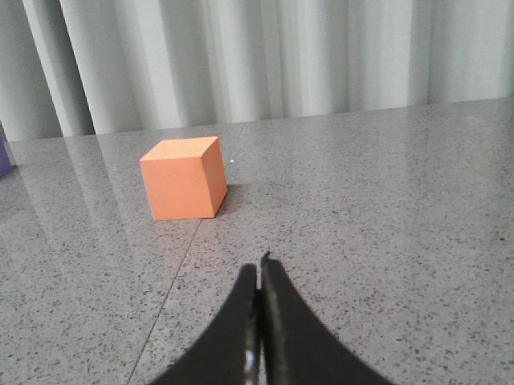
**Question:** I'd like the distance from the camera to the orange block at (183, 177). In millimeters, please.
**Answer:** approx. 360 millimeters

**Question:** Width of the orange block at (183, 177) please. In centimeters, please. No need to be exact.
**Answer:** approx. 9 centimeters

